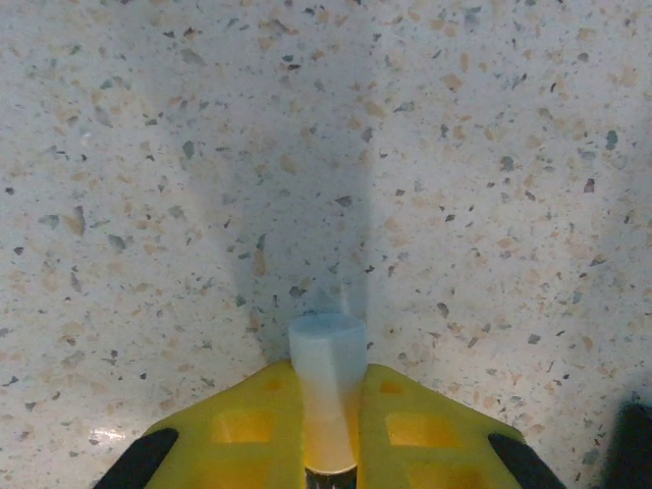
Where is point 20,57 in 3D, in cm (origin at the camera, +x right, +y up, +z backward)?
(-6.3, 3.8, -8.1)

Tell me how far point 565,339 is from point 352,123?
0.077 metres

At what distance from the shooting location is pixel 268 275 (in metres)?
0.092

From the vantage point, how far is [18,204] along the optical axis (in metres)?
0.085

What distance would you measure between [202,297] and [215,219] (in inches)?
0.72

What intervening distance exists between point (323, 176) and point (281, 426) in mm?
52

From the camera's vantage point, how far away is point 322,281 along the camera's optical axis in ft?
0.305

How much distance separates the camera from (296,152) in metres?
0.088

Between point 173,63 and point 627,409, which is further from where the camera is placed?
point 627,409

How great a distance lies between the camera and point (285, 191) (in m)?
0.089

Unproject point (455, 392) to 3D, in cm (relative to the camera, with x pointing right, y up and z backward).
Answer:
(3.3, -3.8, -10.0)

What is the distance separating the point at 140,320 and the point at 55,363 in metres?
0.022

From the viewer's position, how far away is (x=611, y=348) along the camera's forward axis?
103 mm

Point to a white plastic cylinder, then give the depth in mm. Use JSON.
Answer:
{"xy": [329, 345], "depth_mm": 81}

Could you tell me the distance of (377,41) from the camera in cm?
8.7

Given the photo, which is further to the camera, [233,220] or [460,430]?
[233,220]

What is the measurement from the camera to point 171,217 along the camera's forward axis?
88mm
